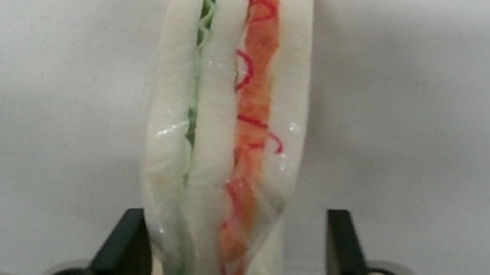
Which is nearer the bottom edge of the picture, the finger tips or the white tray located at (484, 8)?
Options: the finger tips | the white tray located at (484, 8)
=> the finger tips
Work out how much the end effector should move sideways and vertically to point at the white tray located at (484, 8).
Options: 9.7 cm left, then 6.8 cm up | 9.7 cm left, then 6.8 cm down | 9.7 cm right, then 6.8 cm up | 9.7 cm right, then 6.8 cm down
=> 9.7 cm right, then 6.8 cm up
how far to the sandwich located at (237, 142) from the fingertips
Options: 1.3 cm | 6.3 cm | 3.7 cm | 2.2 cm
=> 3.7 cm
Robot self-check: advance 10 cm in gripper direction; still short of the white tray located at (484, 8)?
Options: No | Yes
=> No
